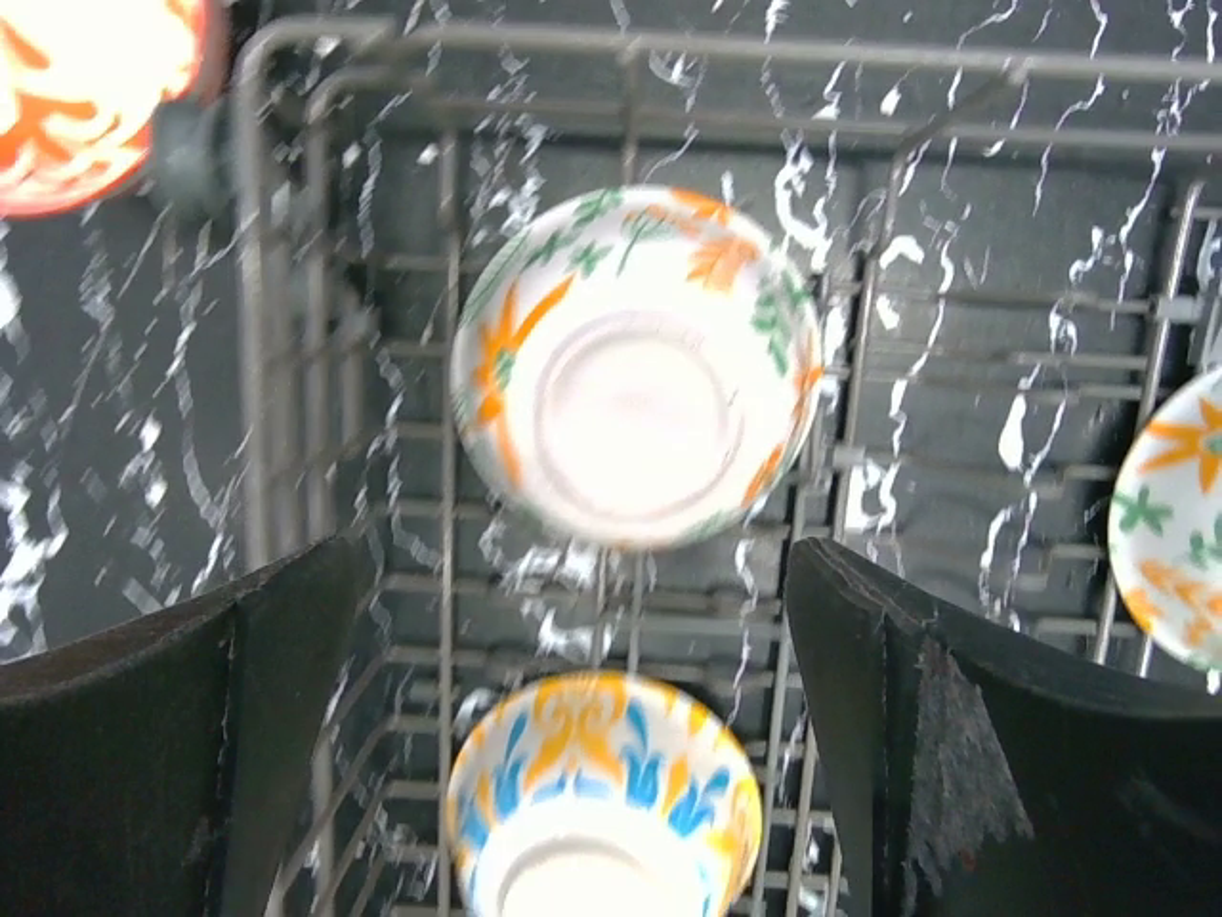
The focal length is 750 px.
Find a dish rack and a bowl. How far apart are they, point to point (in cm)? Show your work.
Dish rack: at (350, 295), depth ≈ 26.4 cm
Bowl: at (604, 797), depth ≈ 24.0 cm
Offset across the image ≈ 18.9 cm
Depth offset = 26.4 - 24.0 = 2.4 cm
Total distance = sqrt(offset across the image^2 + depth offset^2) = sqrt(18.9^2 + 2.4^2) = 19.1 cm
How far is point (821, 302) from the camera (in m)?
0.257
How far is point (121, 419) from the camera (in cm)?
27.7
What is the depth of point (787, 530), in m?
0.275
